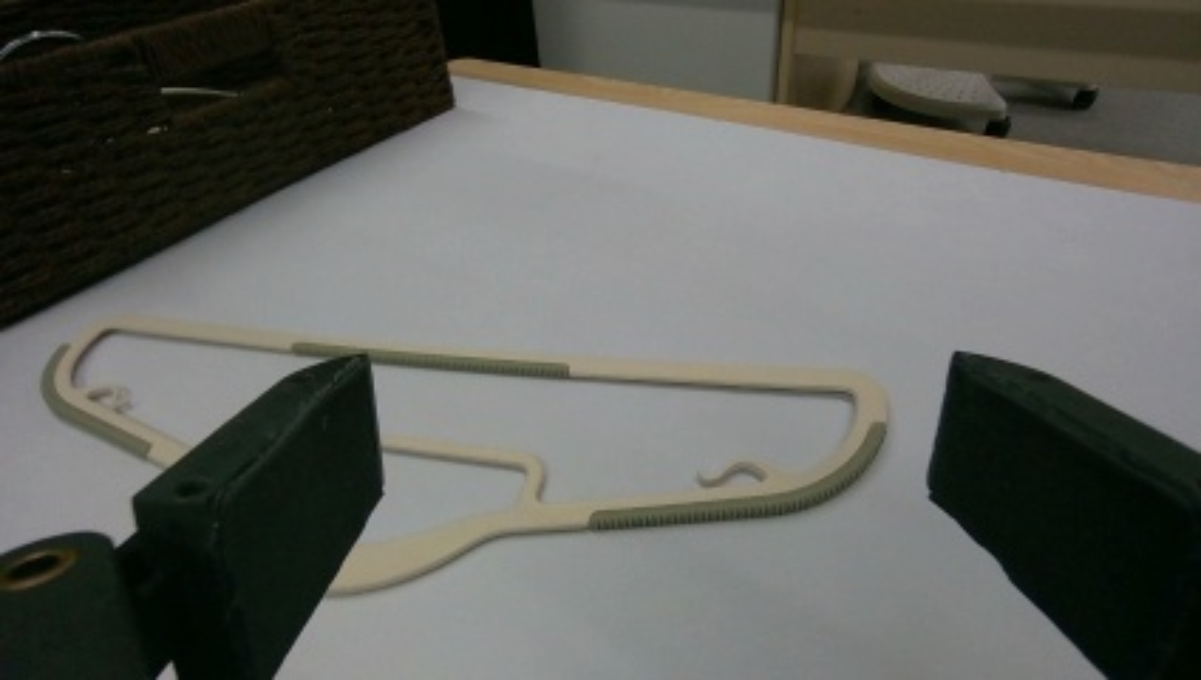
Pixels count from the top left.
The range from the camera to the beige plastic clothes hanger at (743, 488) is 22.1 cm.
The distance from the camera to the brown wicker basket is 37.7 cm.
